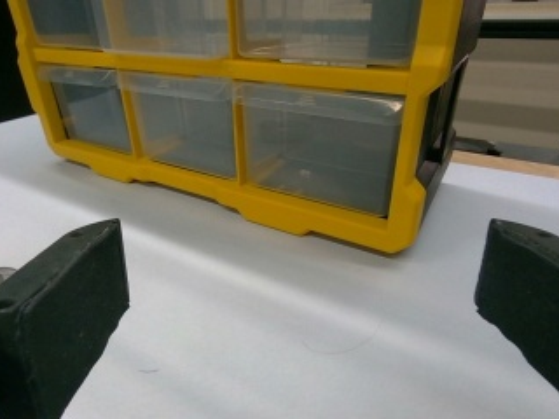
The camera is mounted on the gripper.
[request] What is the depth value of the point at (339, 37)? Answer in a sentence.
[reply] From the viewpoint of this photo, the point at (339, 37) is 21.7 cm away.
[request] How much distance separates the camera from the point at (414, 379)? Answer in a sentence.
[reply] The camera is separated from the point at (414, 379) by 17.4 cm.
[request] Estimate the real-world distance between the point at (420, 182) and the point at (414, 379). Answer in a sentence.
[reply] The direct distance between the point at (420, 182) and the point at (414, 379) works out to 11.7 cm.
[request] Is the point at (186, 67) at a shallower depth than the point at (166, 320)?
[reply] No.
